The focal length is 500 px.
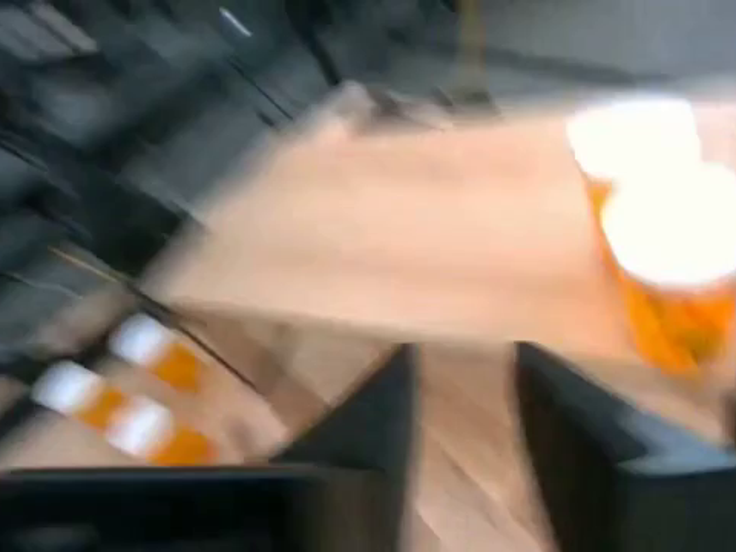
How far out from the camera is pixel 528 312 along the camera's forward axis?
23.2 centimetres

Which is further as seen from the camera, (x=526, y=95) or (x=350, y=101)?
(x=526, y=95)

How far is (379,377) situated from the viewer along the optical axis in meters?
0.08

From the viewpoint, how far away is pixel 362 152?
0.39 m

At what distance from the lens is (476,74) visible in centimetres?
245.1

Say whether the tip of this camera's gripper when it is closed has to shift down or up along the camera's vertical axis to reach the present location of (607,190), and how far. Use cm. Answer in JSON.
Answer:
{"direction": "up", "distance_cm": 5.1}

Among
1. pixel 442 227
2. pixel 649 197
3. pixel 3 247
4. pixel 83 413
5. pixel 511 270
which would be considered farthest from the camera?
pixel 3 247

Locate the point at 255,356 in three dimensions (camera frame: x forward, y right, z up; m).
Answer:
(0.520, -0.113, -0.082)

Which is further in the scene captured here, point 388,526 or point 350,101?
point 350,101

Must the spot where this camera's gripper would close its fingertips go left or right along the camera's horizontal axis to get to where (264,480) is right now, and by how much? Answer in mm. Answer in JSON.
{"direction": "left", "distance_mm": 30}

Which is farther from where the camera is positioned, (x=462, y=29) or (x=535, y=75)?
(x=462, y=29)

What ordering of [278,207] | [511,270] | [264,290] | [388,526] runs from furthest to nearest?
[278,207] > [264,290] > [511,270] > [388,526]

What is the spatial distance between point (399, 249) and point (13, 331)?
0.72m

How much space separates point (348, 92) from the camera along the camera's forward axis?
2.687 feet

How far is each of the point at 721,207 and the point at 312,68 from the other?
3.51 metres

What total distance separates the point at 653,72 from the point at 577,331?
2139 millimetres

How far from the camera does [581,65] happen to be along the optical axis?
6.936 ft

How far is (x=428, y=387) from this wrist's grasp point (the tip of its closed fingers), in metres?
0.31

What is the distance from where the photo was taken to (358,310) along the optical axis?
284 millimetres

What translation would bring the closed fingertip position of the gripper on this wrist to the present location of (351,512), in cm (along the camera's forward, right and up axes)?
(-6.2, -2.5, -0.3)

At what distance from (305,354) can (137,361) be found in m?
0.17

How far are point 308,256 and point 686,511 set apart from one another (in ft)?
0.99

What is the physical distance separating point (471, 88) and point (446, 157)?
88.32 inches

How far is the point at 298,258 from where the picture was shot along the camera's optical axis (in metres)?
0.34

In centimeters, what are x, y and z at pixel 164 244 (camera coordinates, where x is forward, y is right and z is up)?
(64.0, -24.7, 3.9)

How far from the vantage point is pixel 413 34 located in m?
3.08

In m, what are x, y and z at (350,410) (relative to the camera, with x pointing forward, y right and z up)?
(0.073, -0.002, -0.019)
